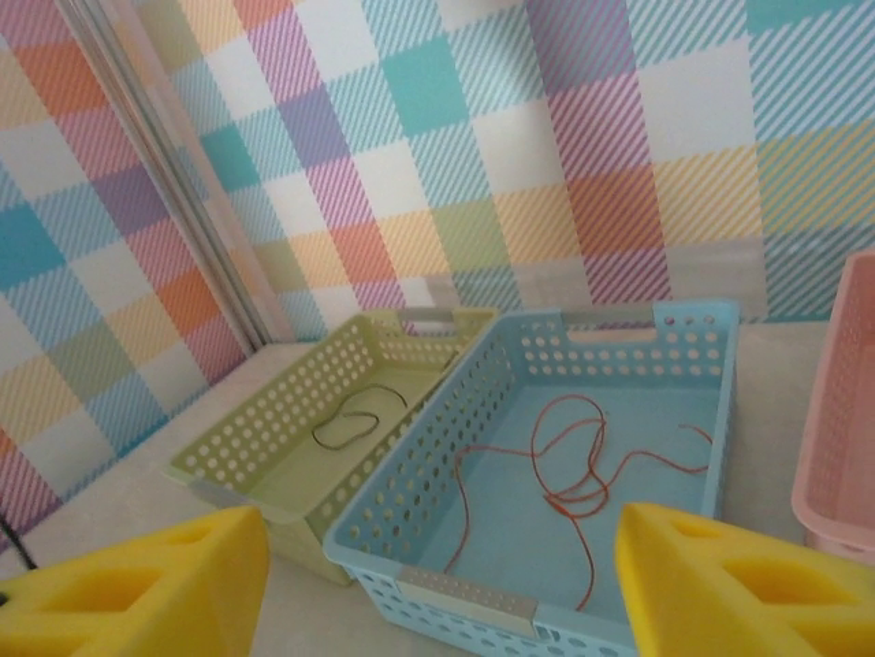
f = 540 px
In this photo, the way the blue basket at column 509, row 596 must go, left or right, to reach the pink basket at column 834, row 489 is right.
Toward the blue basket at column 509, row 596, the pink basket at column 834, row 489 must move in the image in this vertical direction: down.
